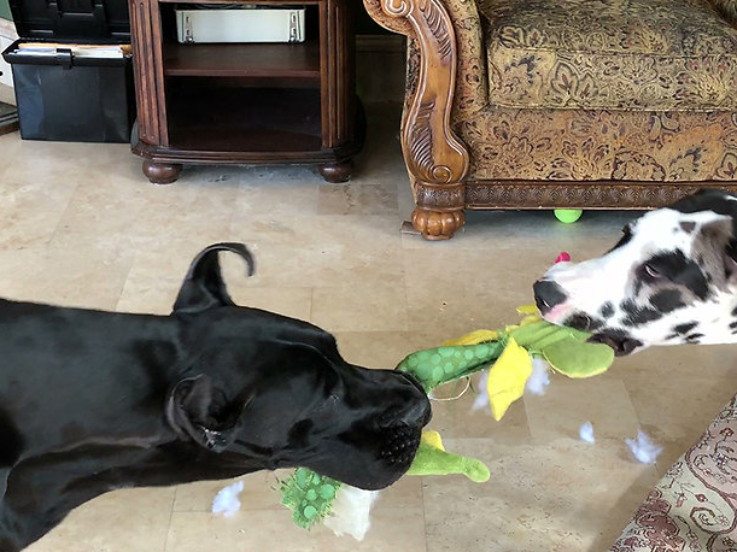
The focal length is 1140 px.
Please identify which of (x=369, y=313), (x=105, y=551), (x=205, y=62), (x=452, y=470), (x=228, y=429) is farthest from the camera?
(x=205, y=62)

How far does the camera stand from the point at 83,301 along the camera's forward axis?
9.44ft

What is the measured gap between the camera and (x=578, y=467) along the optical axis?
89.9 inches

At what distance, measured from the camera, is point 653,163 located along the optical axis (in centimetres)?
313

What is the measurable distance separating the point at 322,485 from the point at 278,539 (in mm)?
409

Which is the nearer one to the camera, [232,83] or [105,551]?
[105,551]

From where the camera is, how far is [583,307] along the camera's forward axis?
5.18ft

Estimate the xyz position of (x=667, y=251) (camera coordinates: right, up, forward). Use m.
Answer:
(0.41, 0.03, 1.55)

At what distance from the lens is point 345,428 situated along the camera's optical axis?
139 centimetres

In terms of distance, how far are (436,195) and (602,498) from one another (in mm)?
1205

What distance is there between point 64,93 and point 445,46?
60.3 inches

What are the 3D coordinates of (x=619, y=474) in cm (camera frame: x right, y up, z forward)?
(50, -40, 226)

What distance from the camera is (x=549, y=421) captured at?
7.98 ft

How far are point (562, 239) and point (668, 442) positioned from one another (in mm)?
1014

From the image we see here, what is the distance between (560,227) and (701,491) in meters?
1.31

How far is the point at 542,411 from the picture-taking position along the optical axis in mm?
2464

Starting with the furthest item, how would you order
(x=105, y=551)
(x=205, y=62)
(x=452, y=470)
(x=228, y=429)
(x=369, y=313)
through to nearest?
(x=205, y=62) > (x=369, y=313) > (x=105, y=551) > (x=452, y=470) > (x=228, y=429)

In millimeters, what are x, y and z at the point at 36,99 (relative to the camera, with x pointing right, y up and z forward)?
(-1122, 599, 3907)

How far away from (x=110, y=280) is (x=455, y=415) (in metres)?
1.05

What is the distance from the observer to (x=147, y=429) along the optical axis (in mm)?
1311

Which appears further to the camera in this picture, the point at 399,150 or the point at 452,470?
the point at 399,150

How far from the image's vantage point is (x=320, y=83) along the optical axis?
3.62 meters

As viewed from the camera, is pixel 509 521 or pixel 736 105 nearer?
pixel 509 521
